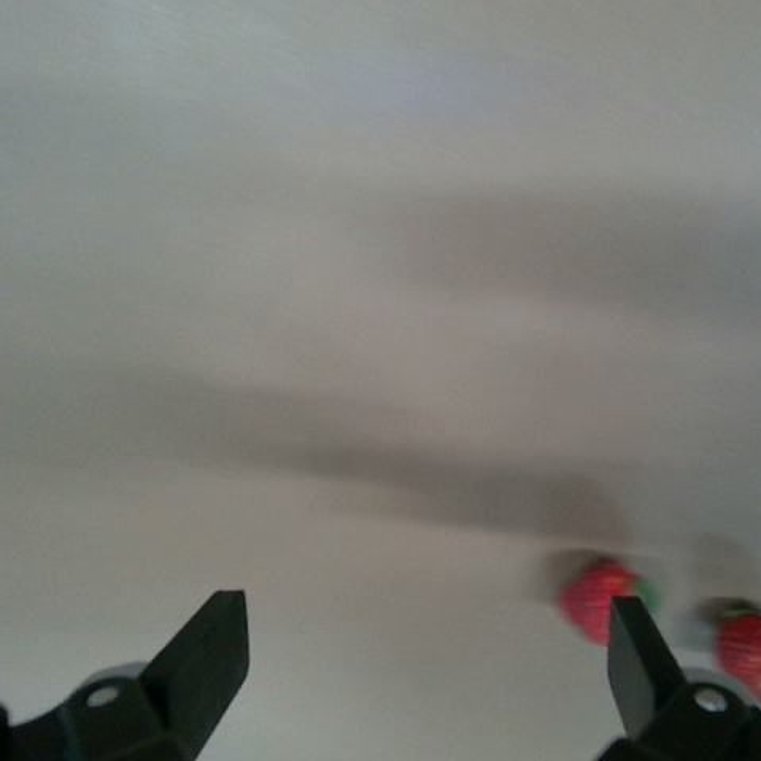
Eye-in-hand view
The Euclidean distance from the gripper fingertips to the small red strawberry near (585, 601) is 10 cm.
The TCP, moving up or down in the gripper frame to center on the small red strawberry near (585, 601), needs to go 4 cm down.
